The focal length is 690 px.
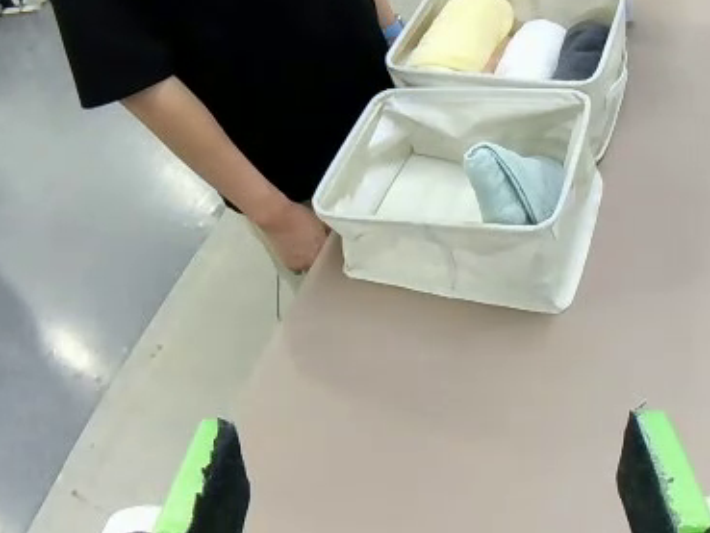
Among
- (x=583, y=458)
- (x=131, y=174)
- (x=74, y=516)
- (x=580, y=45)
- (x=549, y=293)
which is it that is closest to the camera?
(x=583, y=458)

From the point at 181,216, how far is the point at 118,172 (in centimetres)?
51.9

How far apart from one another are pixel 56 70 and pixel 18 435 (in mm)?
2390

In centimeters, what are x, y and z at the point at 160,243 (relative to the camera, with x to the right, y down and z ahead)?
(-70.8, -8.4, 246.0)

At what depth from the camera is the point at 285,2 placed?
2.594 ft

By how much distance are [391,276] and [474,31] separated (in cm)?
35.7

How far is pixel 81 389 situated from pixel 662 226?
6.313 ft

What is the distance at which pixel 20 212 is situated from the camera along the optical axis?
9.464 ft

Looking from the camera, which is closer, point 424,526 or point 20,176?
point 424,526

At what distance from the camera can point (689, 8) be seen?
997 mm

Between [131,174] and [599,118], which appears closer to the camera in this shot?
[599,118]

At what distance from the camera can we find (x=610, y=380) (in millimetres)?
667

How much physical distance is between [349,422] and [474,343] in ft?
0.526

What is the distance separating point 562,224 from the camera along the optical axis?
2.236 feet

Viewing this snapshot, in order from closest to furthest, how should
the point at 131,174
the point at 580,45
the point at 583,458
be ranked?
the point at 583,458
the point at 580,45
the point at 131,174

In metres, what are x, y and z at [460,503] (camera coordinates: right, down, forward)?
(0.099, 0.229, 0.640)

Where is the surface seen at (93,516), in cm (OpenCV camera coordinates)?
(-77.3, 71.6, 184.3)

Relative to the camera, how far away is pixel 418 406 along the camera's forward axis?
717mm

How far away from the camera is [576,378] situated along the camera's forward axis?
0.680 m

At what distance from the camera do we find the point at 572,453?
2.080ft

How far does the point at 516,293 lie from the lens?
72.5 centimetres

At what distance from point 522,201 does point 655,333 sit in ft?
0.672

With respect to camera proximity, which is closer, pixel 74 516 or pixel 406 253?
pixel 406 253
